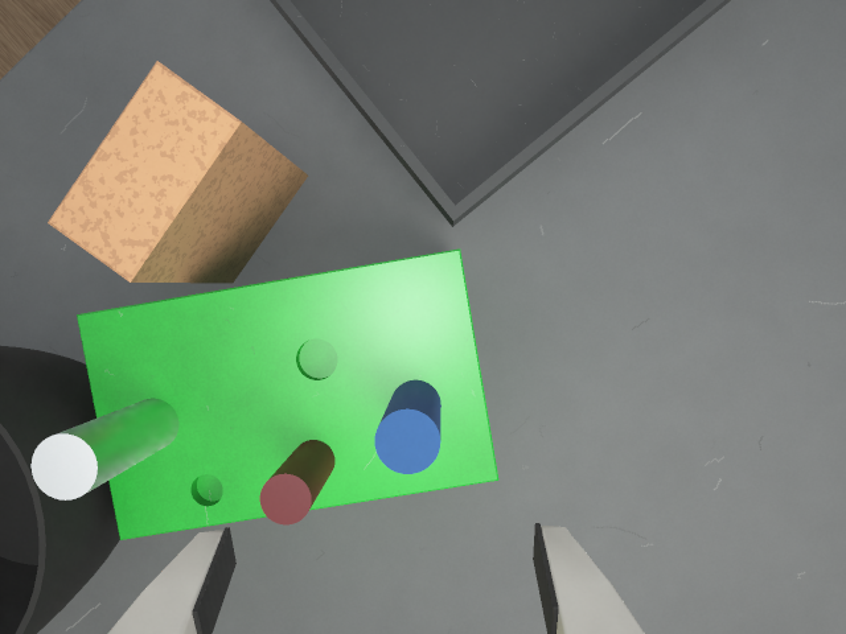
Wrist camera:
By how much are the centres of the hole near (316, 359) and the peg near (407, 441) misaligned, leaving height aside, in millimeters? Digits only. 32
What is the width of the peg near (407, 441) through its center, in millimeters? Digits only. 15
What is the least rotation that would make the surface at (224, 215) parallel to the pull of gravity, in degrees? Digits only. 0
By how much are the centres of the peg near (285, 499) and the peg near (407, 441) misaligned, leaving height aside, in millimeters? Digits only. 35
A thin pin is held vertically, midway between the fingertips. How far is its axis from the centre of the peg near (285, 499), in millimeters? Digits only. 28
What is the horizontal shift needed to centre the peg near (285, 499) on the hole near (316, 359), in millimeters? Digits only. 30
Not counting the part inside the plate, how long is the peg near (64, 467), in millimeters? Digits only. 47
